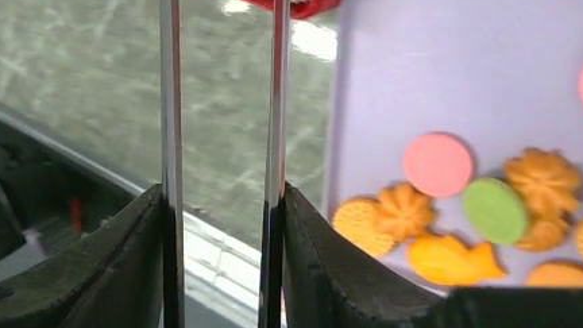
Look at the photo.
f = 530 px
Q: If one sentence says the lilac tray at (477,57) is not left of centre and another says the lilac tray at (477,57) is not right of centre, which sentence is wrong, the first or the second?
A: The second
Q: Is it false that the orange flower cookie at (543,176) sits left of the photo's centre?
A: Yes
